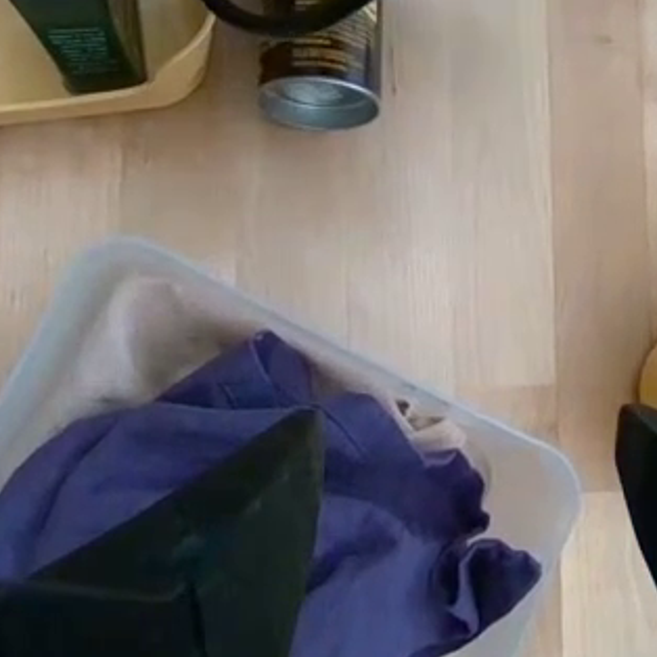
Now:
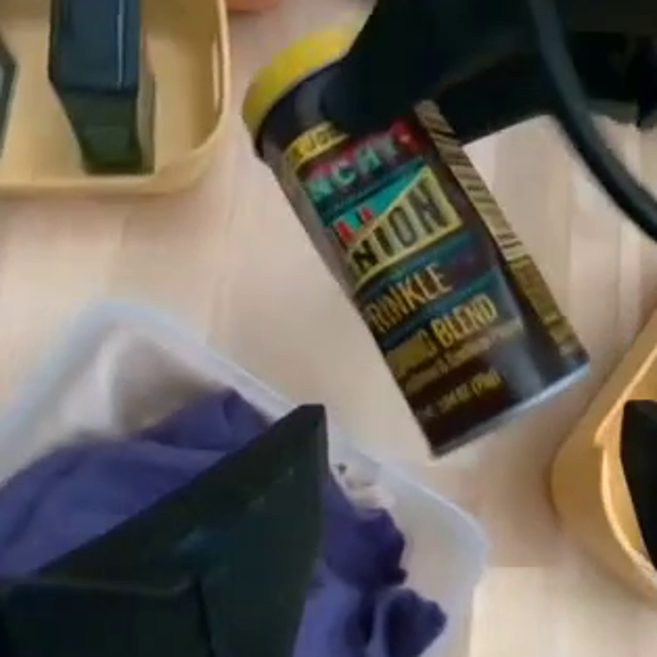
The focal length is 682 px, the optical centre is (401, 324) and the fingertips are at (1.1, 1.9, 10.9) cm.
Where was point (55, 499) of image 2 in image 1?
[79, 478]
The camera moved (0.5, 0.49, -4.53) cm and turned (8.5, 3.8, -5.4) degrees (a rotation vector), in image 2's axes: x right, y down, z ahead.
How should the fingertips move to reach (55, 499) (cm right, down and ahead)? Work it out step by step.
In image 1: (79, 478)
Lens distortion: small
Without the rotation = (79, 478) rotated by (-8.5, -3.8, 5.4) degrees = (-13, 560)
Disparity in x = -13 - 55 = -68 px
Pixels from centre = -13 - 401 = -414 px
Depth = (focal length * move right - pixels from centre * move ahead) / disparity = (682 * 0.5 - (-414) * (-4.53)) / (-68) = (341 - 1875.42) / (-68) = -1534.42 / (-68) = 22.6 cm
Right of the camera = (x - centre x) * depth / focal length = (55 - 401) * 22.6 / 682 = -11.5 cm
Down from the camera = (y - centre y) * depth / focal length = (499 - 324) * 22.6 / 682 = 5.8 cm
From the fingertips = (right, down, depth) - fingertips = (-11.5, 5.8, 22.6) - (1.1, 1.9, 10.9) = (-12.6, 3.9, 11.7) cm
Between the fingers? no
